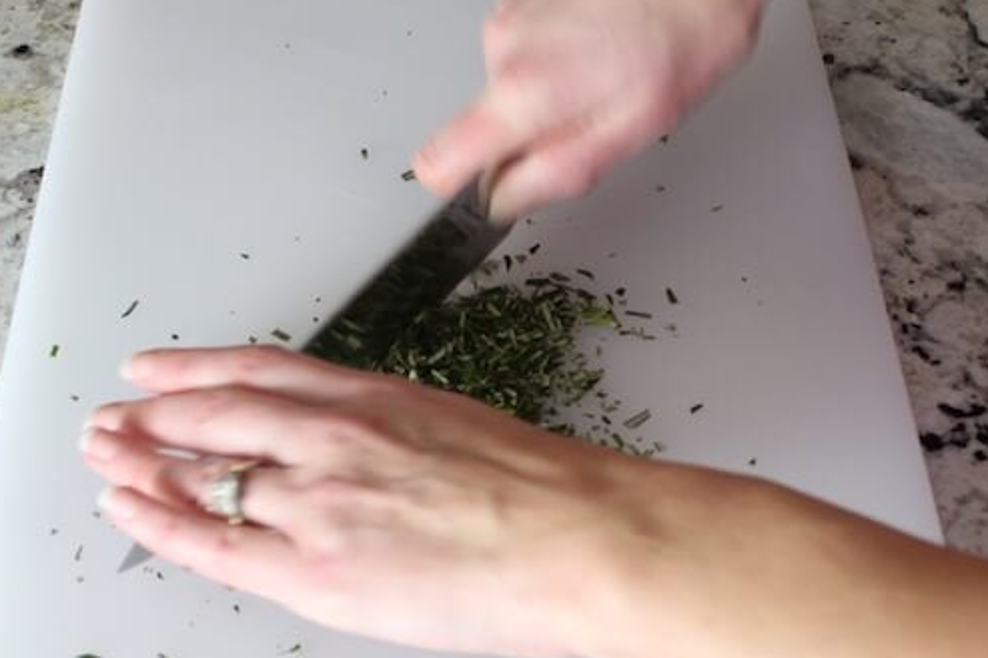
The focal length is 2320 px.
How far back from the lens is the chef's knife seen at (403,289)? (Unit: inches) 32.1 inches
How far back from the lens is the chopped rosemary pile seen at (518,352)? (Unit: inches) 32.2 inches
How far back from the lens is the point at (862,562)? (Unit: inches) 25.3 inches
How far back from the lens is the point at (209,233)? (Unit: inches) 34.2 inches
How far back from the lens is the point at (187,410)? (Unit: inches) 28.7 inches
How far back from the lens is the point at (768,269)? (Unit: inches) 33.8 inches
